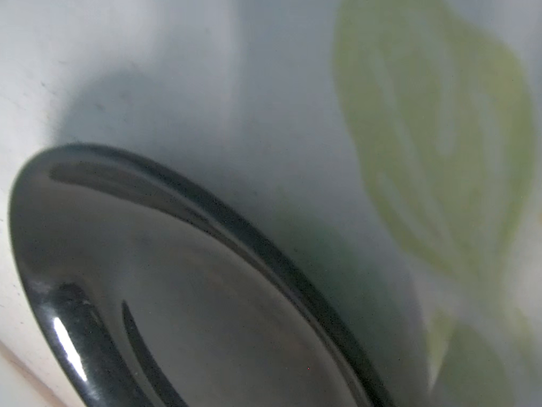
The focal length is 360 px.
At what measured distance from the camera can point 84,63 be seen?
0.370 ft

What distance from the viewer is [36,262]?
0.527ft

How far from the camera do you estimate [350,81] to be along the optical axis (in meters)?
0.07

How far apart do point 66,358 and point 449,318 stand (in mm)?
162

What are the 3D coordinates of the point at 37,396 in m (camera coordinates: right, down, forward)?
(-0.150, 0.122, 0.274)

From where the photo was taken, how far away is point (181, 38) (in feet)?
0.29

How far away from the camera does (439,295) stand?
0.07 metres

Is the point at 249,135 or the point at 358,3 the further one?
the point at 249,135

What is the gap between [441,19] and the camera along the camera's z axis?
0.05 meters

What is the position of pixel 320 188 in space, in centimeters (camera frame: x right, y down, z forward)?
(1.1, -0.3, 7.6)

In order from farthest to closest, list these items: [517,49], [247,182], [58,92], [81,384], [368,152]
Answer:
[81,384], [58,92], [247,182], [368,152], [517,49]

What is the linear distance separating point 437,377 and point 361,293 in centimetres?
2.5

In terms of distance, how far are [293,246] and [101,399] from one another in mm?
130

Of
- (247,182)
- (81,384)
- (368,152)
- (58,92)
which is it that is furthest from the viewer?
(81,384)

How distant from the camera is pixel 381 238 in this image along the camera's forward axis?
0.07 metres

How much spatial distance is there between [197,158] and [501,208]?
71 millimetres

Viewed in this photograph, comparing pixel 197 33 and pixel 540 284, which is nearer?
pixel 540 284

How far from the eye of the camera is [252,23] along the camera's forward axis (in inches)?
2.93

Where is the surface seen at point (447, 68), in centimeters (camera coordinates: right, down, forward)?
(2.7, -1.9, 5.3)

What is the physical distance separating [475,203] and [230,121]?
0.05 metres

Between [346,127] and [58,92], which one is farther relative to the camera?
[58,92]

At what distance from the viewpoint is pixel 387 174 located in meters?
0.07

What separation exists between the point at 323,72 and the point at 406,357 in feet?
0.19
